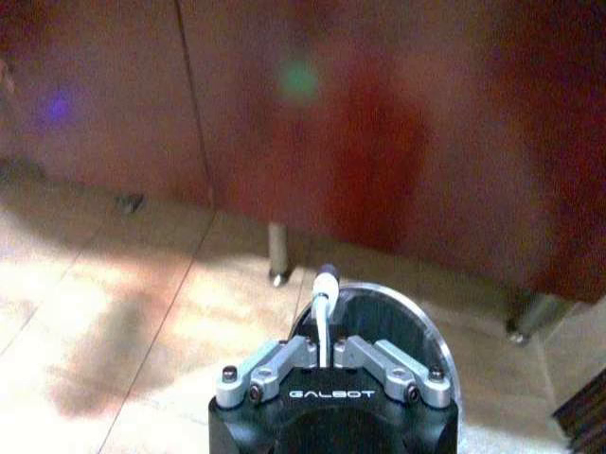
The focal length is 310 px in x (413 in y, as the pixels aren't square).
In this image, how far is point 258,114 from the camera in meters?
0.528

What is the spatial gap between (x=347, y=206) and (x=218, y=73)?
0.287 meters

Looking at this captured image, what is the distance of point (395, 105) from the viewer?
0.465 metres

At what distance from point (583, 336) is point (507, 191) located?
300 mm

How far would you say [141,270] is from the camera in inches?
32.48

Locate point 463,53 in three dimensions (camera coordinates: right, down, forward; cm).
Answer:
(20.8, -17.9, 40.5)

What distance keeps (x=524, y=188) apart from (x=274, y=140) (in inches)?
16.27

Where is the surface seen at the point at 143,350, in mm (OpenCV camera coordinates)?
(-373, 201, 703)

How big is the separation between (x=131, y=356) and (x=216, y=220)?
0.358 metres

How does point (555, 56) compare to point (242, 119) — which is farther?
point (242, 119)

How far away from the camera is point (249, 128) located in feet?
1.791

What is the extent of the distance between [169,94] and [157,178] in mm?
169

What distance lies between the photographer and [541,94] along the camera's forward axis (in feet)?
1.338

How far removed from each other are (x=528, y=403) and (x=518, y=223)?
0.349m

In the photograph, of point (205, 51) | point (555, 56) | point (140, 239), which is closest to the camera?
point (555, 56)

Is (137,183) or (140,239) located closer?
(137,183)

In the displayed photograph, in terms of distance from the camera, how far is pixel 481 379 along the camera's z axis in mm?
695

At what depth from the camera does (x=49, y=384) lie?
2.147 feet

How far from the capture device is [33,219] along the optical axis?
919mm

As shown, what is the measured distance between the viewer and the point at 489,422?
0.645 meters

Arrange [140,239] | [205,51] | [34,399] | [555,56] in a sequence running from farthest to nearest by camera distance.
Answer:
1. [140,239]
2. [34,399]
3. [205,51]
4. [555,56]

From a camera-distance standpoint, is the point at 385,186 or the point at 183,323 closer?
the point at 385,186

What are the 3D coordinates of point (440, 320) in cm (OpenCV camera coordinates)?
(33.9, 16.4, 77.4)
